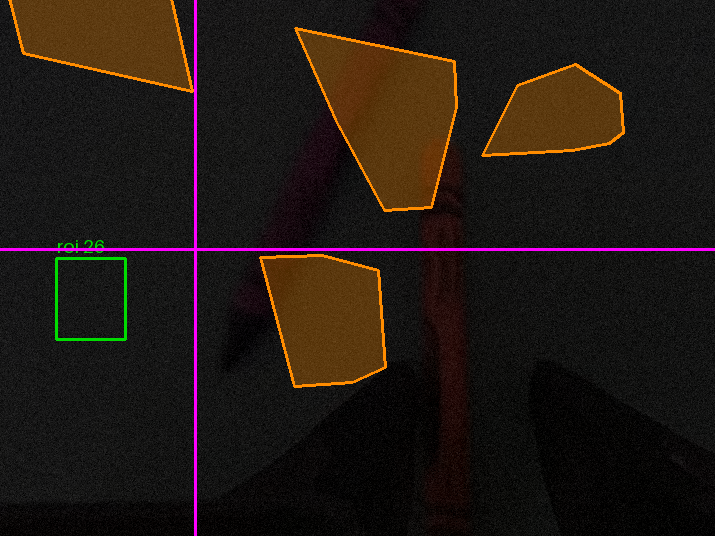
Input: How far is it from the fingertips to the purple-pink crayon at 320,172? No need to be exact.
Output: 2 in.
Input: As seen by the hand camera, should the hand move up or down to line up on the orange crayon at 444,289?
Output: Up.
